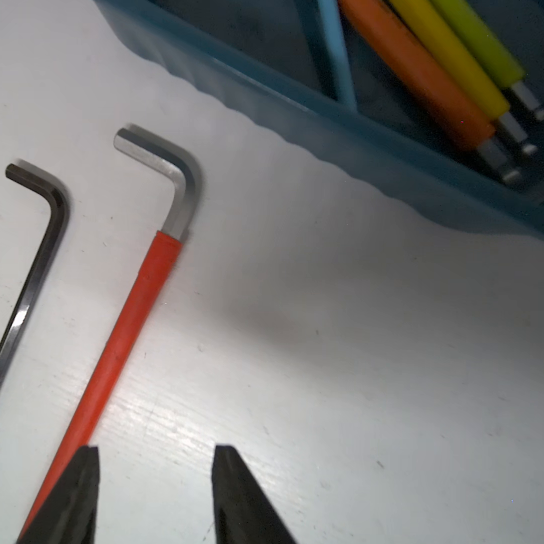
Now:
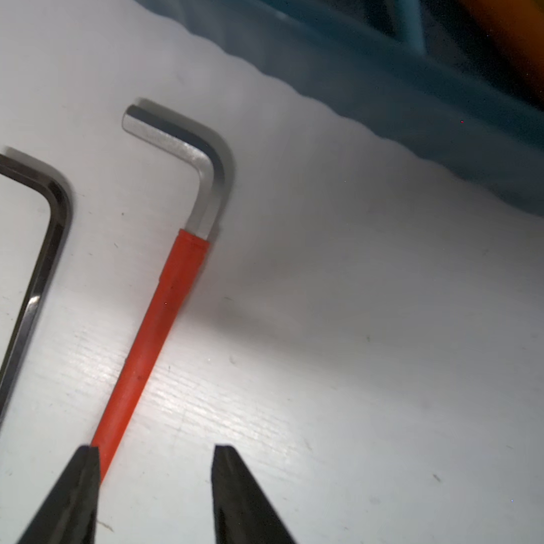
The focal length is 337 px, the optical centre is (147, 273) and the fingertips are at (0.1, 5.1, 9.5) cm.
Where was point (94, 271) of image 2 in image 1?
[84, 265]
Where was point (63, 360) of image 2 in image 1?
[52, 345]
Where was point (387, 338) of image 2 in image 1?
[333, 332]
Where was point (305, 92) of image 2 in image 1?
[260, 123]
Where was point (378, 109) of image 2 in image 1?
[317, 139]
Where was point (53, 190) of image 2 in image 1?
[55, 195]
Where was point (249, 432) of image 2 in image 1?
[213, 416]
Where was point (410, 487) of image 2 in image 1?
[357, 472]
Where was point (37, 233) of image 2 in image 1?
[38, 231]
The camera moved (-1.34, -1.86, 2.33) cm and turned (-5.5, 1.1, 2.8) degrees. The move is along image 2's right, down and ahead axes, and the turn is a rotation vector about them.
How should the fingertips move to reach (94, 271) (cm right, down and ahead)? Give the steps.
Match in image 1: (84, 265)
Lens distortion: small
With the camera's turn undone = (84, 265) rotated by (5.5, -1.1, -2.8) degrees = (76, 236)
Shift in y = 236 - 271 = -35 px
Pixels from centre = 236 - 273 = -37 px
Depth = (focal length × move down - pixels from centre × move ahead) / shift = (337 × (-1.86) - (-37) × 2.33) / (-35) = (-626.82 - (-86.21)) / (-35) = -540.61 / (-35) = 15.4 cm
Right of the camera = (x - centre x) × depth / focal length = (94 - 147) × 15.4 / 337 = -2.4 cm
Down from the camera = (y - centre y) × depth / focal length = (271 - 273) × 15.4 / 337 = -0.1 cm
Offset = (right, down, depth) - fingertips = (-2.4, -0.1, 15.4) - (0.1, 5.1, 9.5) = (-2.5, -5.2, 5.9) cm
If I closed now, would that point be between the fingertips? no
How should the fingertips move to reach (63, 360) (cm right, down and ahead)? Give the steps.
Match in image 1: (52, 345)
Lens distortion: small
With the camera's turn undone = (52, 345) rotated by (5.5, -1.1, -2.8) degrees = (49, 317)
Shift in y = 317 - 360 = -43 px
Pixels from centre = 317 - 273 = 44 px
Depth = (focal length × move down - pixels from centre × move ahead) / shift = (337 × (-1.86) - 44 × 2.33) / (-43) = (-626.82 - 102.52) / (-43) = -729.34 / (-43) = 17.0 cm
Right of the camera ≈ -4.3 cm
Down from the camera ≈ 4.1 cm
Offset = (right, down, depth) - fingertips = (-4.3, 4.1, 17.0) - (0.1, 5.1, 9.5) = (-4.4, -1.0, 7.5) cm
If I closed now, would that point be between the fingertips? no
